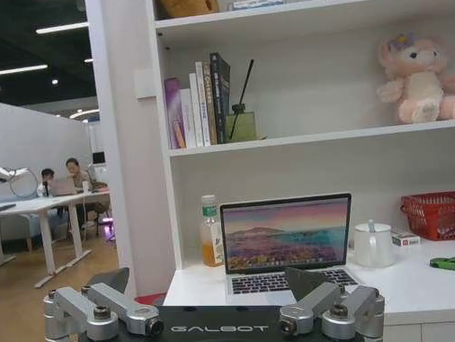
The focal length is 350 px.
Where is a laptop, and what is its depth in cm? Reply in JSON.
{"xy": [288, 243], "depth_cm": 85.5}
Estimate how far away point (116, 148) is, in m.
1.239
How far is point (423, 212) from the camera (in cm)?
102.7
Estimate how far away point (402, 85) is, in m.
1.024
